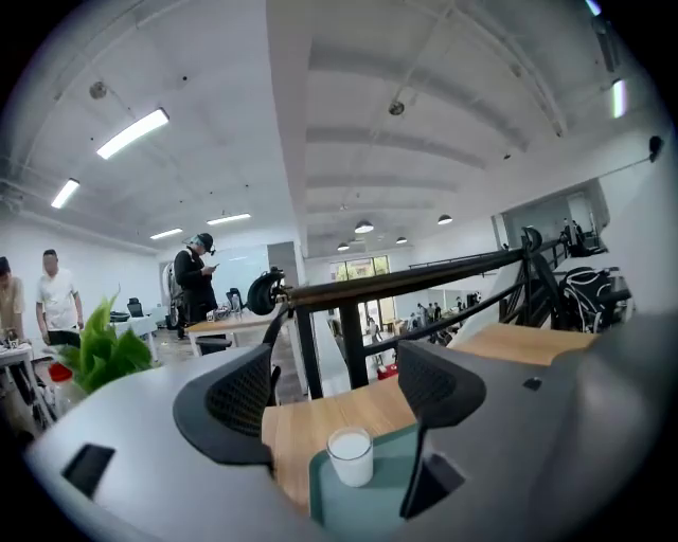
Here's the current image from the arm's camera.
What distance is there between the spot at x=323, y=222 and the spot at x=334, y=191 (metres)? The straight-line distance between the spot at x=323, y=222 and the spot at x=334, y=191 is 2.17 metres.
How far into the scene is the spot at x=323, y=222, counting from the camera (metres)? By my estimate, the spot at x=323, y=222 is 6.75 metres from the camera.
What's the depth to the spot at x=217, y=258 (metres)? Seen from the camera, the spot at x=217, y=258 lies at a depth of 4.61 metres.
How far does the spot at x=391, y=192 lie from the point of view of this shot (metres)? Looking through the camera, the spot at x=391, y=192 is about 5.12 metres away.
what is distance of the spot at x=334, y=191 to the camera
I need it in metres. The spot at x=334, y=191 is at a depth of 4.69 metres.
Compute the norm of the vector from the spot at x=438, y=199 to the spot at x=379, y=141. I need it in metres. In the real scene, the spot at x=438, y=199 and the spot at x=379, y=141 are separated by 4.35 metres, point to point.
